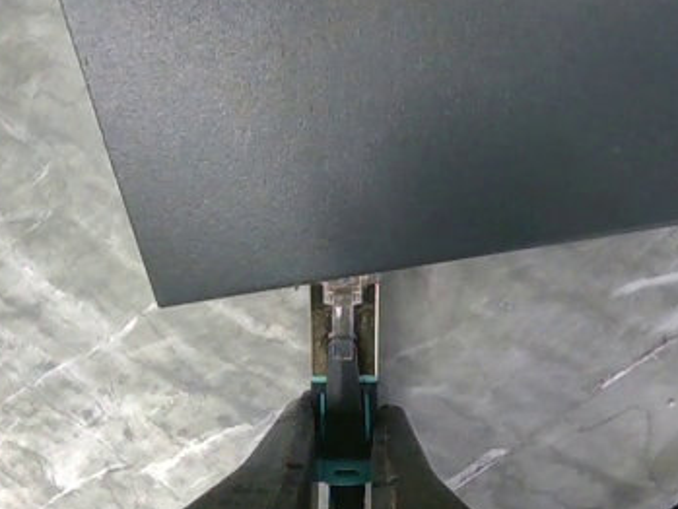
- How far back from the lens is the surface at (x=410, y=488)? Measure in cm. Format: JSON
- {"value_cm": 9.5}
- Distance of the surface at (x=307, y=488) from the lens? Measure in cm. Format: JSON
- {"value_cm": 11.4}
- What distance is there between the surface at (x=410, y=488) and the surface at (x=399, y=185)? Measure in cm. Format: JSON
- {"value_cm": 4.1}
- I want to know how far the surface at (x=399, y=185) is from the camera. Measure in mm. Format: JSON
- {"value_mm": 108}
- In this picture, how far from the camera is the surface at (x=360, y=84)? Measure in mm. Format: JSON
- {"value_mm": 104}
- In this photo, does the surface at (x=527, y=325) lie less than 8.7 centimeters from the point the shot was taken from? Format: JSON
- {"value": false}
